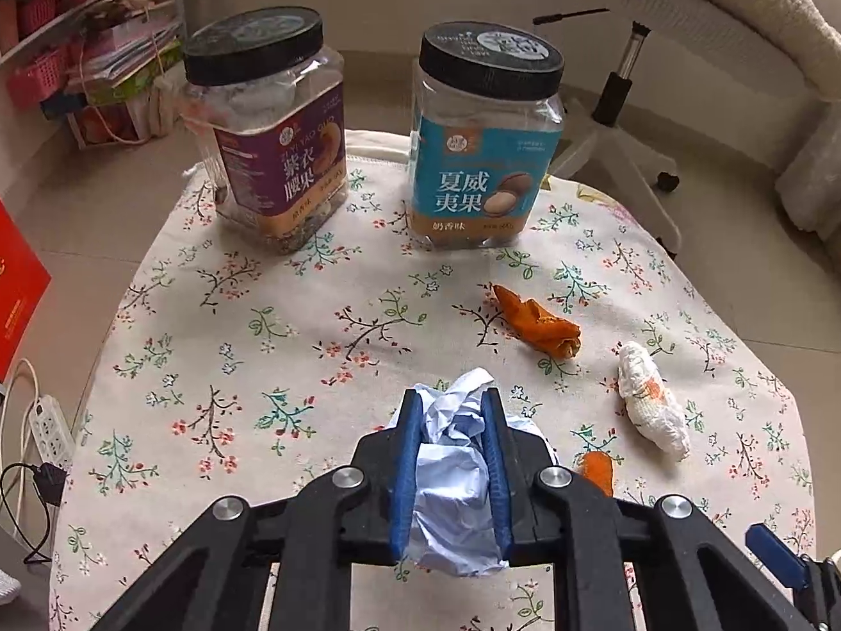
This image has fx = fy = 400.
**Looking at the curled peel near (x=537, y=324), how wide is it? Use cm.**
2.8 cm

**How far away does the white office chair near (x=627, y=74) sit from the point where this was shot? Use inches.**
24.6 in

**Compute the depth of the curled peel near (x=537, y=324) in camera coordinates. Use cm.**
26.3 cm

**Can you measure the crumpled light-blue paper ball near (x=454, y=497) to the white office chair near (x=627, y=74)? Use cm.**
81.1 cm

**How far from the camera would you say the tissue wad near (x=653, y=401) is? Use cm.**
23.7 cm

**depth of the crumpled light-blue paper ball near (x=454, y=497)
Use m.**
0.090 m

